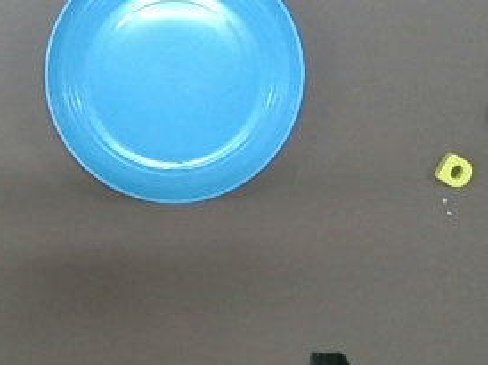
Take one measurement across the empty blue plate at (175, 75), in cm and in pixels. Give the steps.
Real size ≈ 19.8 cm
Edge pixels: (44, 63), (303, 85)
Apparent size = √((303 − 44)² + (85 − 63)²) = 260 px
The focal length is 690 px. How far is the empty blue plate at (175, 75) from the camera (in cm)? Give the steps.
Distance from the camera = focal length × real size / apparent size = 690 × 19.8 / 260 = 52.5 cm
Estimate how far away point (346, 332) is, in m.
0.58
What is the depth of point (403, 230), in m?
0.57
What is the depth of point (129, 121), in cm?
54.7
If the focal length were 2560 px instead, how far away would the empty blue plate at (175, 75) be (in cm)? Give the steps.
Distance from the camera = focal length × real size / apparent size = 2560 × 19.8 / 260 = 195.0 cm
